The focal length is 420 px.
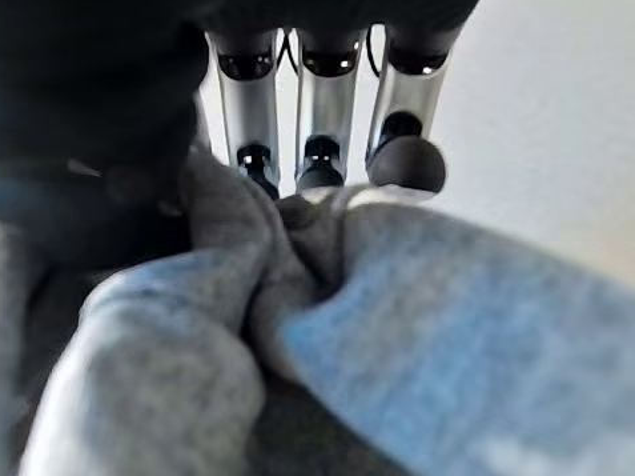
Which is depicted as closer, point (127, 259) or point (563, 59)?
point (127, 259)

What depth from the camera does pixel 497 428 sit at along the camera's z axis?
6.6cm

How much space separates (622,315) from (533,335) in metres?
0.01

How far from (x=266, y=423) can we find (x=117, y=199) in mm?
47

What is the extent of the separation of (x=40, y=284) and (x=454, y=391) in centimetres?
7.9

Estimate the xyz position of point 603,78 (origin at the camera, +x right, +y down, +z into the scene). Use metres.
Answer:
(0.302, -0.170, 0.473)

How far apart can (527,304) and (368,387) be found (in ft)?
0.10

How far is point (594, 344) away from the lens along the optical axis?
69mm

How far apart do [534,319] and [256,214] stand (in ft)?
0.17

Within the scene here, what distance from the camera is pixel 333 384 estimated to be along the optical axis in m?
0.07

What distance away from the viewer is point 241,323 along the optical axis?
0.07 metres

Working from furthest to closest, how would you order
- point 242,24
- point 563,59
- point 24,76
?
point 563,59 > point 242,24 > point 24,76

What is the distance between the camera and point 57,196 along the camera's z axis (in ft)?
0.23

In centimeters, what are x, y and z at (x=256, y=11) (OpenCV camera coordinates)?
(-1.1, -4.0, 7.3)

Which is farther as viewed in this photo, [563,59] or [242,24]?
[563,59]

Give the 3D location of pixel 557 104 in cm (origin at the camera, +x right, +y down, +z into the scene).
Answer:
(25.9, -14.5, 48.2)

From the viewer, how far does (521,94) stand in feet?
1.59

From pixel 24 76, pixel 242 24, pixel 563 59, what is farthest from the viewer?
pixel 563 59

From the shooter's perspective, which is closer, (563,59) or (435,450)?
(435,450)

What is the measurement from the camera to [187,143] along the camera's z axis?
0.08 metres

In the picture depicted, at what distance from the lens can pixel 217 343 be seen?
2.62 inches

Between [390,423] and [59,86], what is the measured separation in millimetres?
72

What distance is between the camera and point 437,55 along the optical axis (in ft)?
0.39
